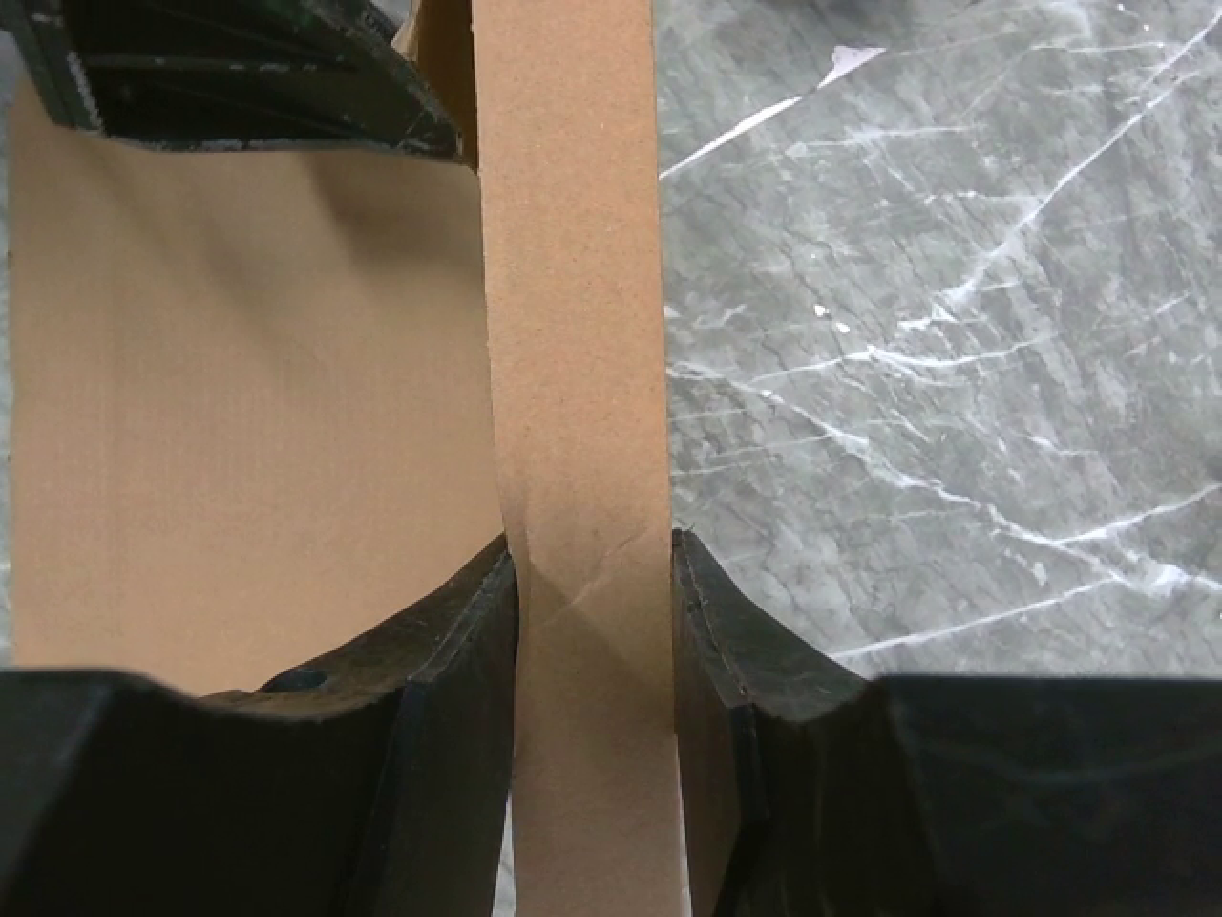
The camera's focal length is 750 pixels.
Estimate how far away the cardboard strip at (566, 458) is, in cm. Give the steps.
True size ≈ 2.8 cm
Endpoints: (498, 461), (666, 455)
Apparent size = sqrt((666 - 498)^2 + (461 - 455)^2) = 168 px
Depth = focal length * true size / apparent size = 750 * 2.8 / 168 = 12.5 cm
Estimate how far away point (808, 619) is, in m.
0.272
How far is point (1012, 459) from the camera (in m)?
0.282
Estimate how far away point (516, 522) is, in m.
0.123
